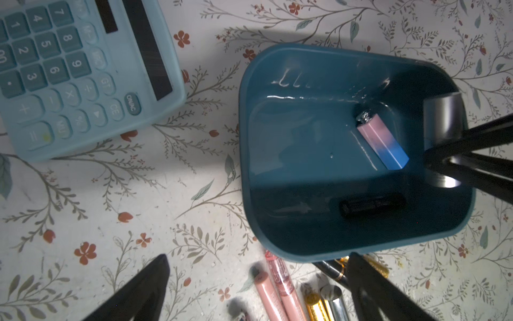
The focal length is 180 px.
<question>If the robot visits the pale pink tube at (269, 293) first and then the light blue calculator at (91, 80), which way does it travel between them, left or right? Answer in JSON.</question>
<answer>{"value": "left"}</answer>
<question>If the light blue calculator at (91, 80) and the pale pink tube at (269, 293) were accidentally swapped, on which side of the light blue calculator at (91, 80) would the pale pink tube at (269, 293) then be, left or right? Answer in JSON.</question>
<answer>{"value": "left"}</answer>
